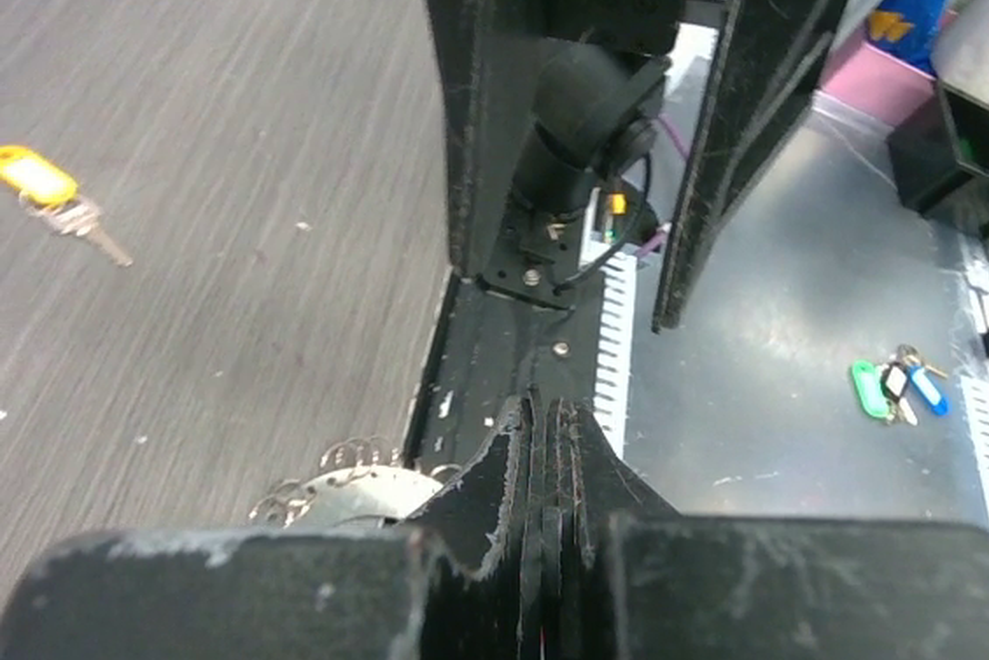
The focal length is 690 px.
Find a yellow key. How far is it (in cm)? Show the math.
Location: (37, 179)
Opposite edges: (21, 196), (45, 160)
Span in the image = √((45 − 21)² + (196 − 160)²) = 43 px
Actual span ≈ 2.5 cm
Distance from the camera = focal length × actual span ÷ span in the image = 690 × 2.5 ÷ 43 = 40.1 cm
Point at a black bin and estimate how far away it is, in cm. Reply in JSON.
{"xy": [958, 147], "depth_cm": 65.4}
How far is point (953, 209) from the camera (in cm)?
70.2
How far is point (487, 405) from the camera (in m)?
0.427
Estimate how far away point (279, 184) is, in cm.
44.0
